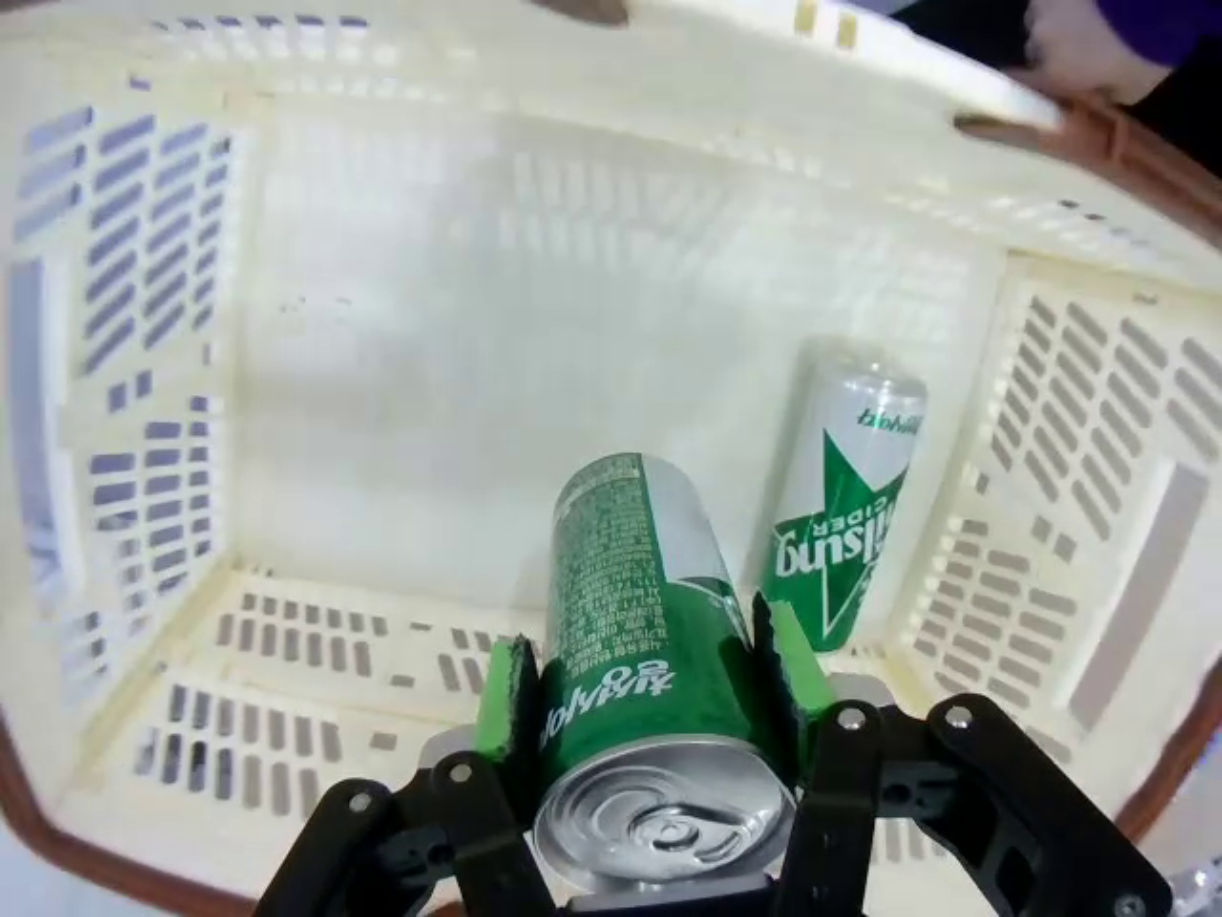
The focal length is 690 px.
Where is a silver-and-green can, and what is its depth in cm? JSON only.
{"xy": [863, 415], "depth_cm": 27.1}
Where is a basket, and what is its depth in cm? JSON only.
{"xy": [363, 266], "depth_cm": 28.3}
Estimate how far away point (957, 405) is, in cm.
32.1
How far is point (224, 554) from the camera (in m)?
0.31
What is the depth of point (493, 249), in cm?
28.5
